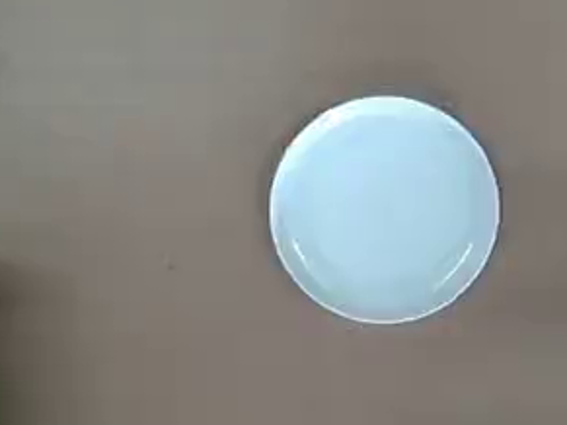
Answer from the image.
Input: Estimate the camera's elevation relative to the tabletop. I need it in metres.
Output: Approx. 0.622m
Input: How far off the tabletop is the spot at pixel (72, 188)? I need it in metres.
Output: Approx. 0.000m
